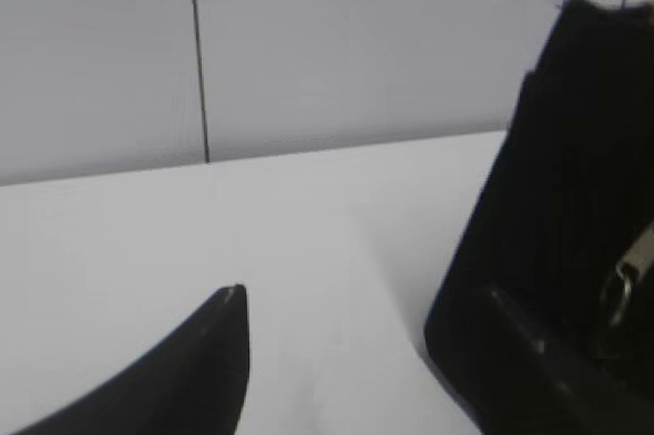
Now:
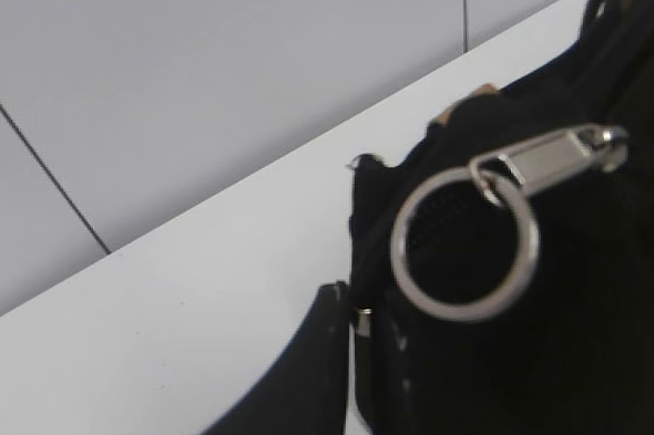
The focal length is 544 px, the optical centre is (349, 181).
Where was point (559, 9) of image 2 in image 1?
out of view
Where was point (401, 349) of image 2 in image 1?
on the gripper
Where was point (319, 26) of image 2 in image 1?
[486, 34]
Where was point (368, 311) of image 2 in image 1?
on the gripper
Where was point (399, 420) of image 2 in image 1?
on the gripper
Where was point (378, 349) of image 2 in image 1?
on the gripper
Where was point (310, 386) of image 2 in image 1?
on the gripper
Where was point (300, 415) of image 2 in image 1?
on the gripper
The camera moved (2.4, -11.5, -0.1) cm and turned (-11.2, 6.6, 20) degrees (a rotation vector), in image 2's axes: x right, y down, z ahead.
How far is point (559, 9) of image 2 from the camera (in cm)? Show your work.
Match in image 1: out of view, so can't triangulate
Depth ≈ 57.9 cm
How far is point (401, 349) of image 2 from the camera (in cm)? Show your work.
Match in image 1: it moves with the camera, so can't triangulate
Depth ≈ 8.9 cm
